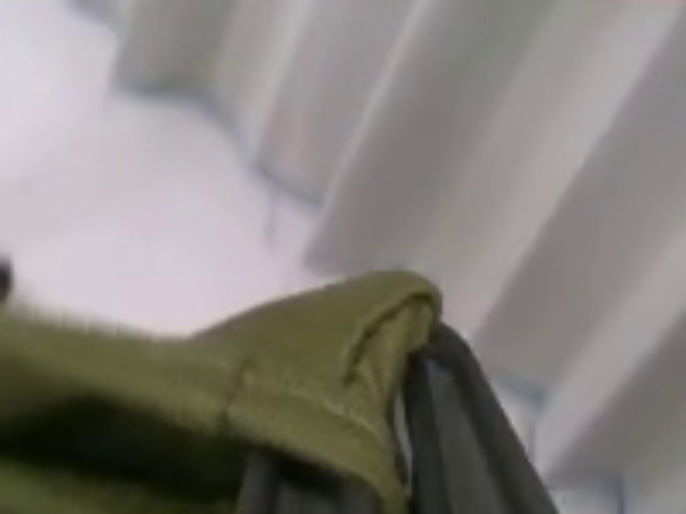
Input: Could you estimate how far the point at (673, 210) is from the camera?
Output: About 126 centimetres from the camera.
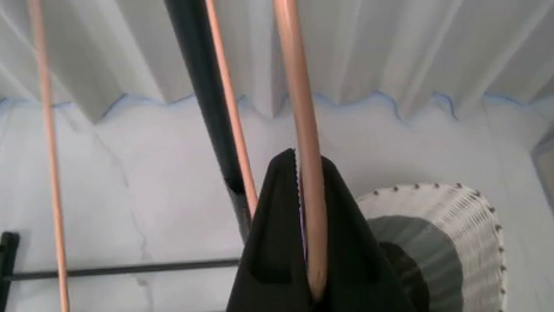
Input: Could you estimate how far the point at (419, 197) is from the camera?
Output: About 75 centimetres from the camera.
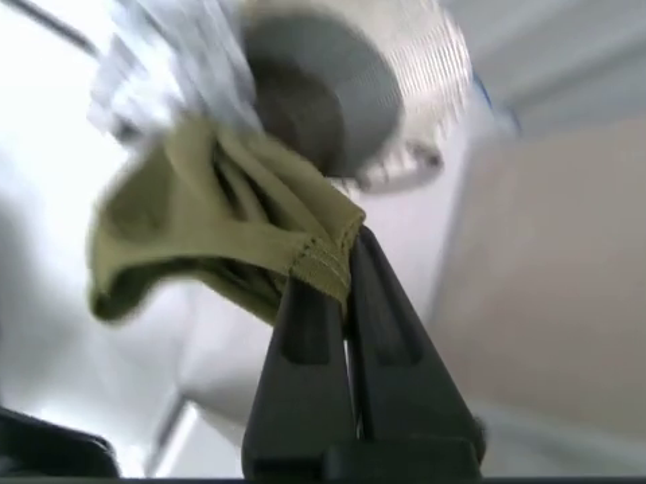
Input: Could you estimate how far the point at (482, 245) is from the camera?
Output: About 123 centimetres from the camera.
